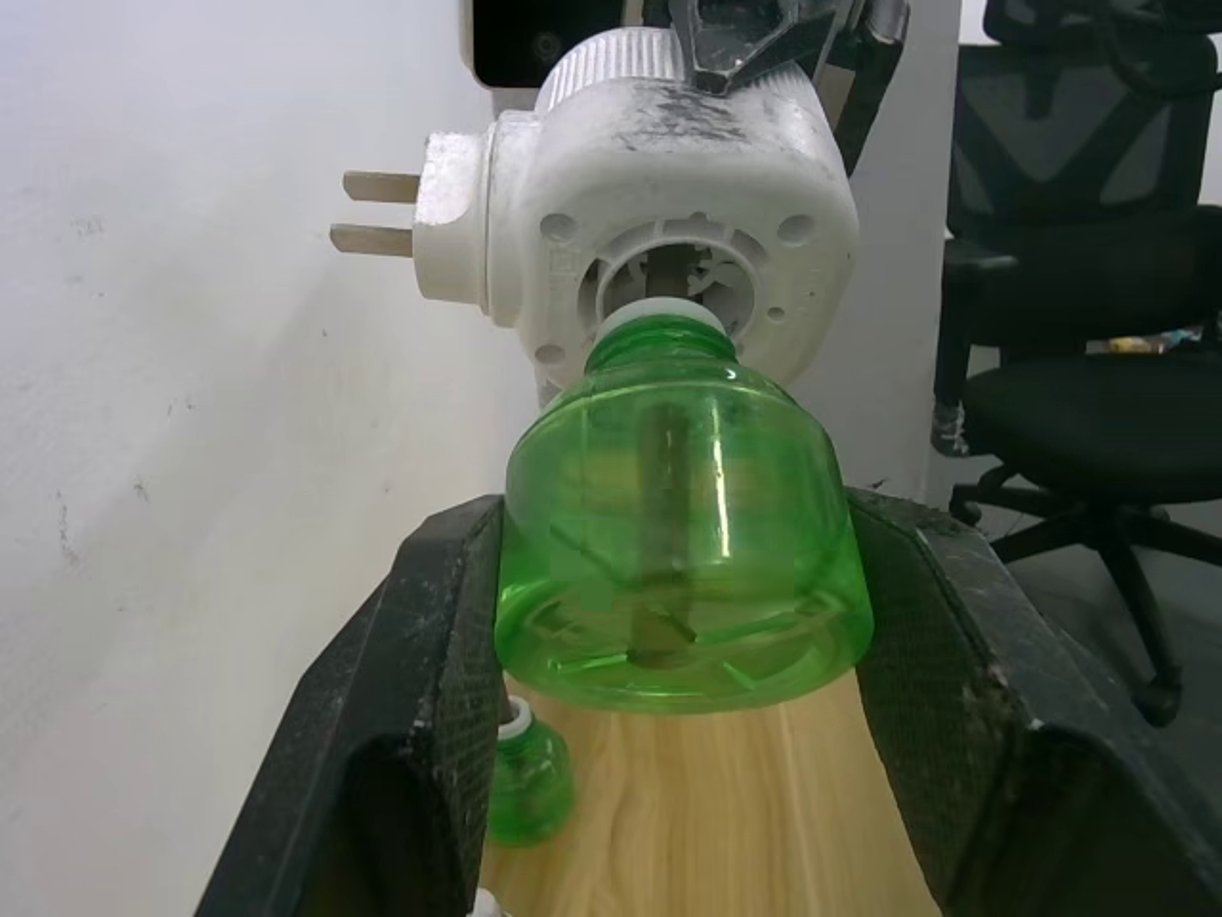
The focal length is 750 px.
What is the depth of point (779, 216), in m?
0.102
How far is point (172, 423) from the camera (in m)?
0.294
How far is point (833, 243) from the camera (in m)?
0.110
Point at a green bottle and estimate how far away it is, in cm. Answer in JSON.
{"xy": [680, 564], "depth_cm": 7.6}
